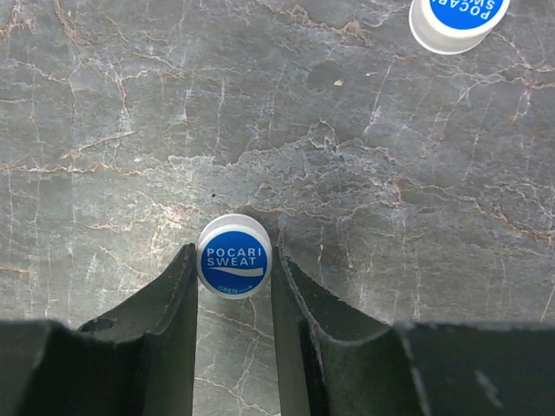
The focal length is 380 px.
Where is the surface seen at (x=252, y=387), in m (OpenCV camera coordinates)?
(-0.011, 0.076, 0.160)

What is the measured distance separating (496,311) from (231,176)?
116mm

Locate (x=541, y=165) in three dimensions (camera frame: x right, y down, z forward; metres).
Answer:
(0.099, -0.016, 0.152)

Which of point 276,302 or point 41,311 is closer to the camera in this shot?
point 276,302

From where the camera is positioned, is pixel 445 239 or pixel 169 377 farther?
pixel 445 239

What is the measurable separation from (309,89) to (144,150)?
75 mm

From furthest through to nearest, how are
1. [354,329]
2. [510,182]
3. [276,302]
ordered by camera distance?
[510,182] → [276,302] → [354,329]

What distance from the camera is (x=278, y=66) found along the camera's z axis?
0.518 ft

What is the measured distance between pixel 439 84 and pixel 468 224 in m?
0.06

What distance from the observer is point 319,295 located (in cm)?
9.6

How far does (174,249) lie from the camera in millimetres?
161

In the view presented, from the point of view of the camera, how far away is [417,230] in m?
0.15

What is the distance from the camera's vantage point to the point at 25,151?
0.542 feet

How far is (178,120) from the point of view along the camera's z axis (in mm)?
160

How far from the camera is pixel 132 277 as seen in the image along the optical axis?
16.2 centimetres

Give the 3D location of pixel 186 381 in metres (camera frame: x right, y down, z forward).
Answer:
(-0.024, 0.046, 0.097)

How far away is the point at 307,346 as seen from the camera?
6.7 cm

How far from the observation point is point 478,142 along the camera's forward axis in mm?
153

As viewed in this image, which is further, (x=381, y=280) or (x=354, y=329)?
(x=381, y=280)

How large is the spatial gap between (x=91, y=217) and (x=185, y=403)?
10.2 cm

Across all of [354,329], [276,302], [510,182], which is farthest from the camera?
[510,182]

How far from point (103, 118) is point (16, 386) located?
15.5cm

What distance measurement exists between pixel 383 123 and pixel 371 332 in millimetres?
105
